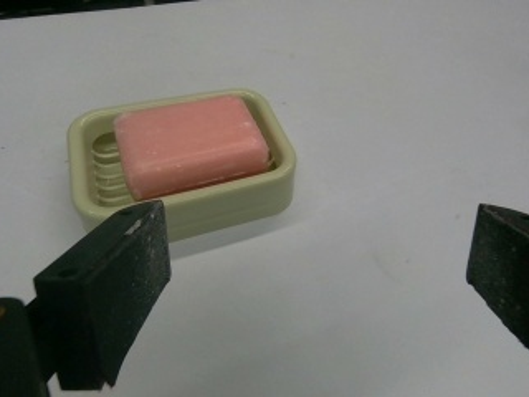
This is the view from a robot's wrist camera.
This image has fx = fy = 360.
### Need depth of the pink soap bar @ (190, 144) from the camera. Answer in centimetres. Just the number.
19.1

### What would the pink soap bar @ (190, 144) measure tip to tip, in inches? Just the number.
2.9

